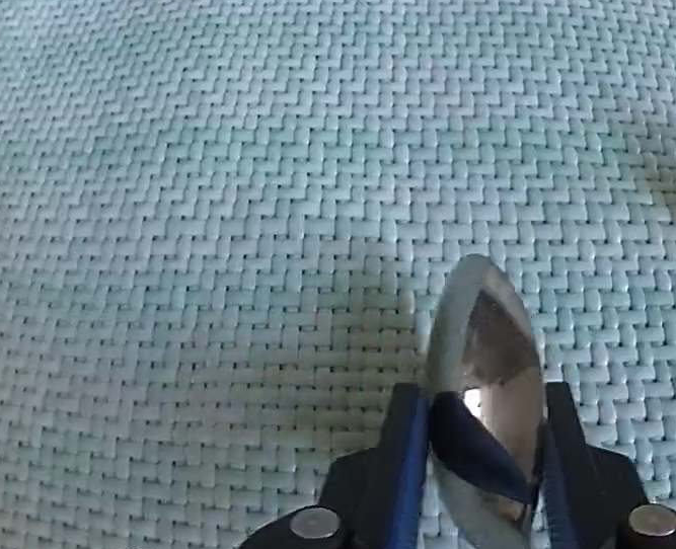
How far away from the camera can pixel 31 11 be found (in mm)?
201

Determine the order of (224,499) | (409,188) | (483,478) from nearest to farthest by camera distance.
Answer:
(483,478) → (224,499) → (409,188)

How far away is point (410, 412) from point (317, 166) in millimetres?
79

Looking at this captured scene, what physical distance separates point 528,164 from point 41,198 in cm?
13.9

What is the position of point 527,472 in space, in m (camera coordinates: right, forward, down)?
(0.031, 0.101, 0.035)

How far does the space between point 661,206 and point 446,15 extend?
0.087 metres

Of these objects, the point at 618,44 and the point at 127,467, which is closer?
the point at 127,467

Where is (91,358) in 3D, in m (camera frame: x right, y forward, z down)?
(-0.063, 0.149, 0.021)

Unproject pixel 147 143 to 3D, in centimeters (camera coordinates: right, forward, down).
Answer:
(-5.6, 17.2, -3.6)

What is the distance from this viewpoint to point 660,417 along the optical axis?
127mm

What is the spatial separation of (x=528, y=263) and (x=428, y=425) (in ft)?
0.183

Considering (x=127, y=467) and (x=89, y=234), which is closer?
(x=127, y=467)

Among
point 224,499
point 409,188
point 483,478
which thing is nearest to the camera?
point 483,478

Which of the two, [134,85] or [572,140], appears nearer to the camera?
[572,140]

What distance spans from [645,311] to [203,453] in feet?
0.359

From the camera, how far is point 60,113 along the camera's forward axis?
18.0 centimetres

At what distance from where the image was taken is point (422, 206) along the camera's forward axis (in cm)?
15.5

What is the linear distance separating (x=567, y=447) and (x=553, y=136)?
96 millimetres

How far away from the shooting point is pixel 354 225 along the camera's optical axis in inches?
6.10

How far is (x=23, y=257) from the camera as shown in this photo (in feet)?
0.533

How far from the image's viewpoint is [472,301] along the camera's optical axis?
0.114 meters

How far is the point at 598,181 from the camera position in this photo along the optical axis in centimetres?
15.2

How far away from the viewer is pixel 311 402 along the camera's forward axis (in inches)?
5.49
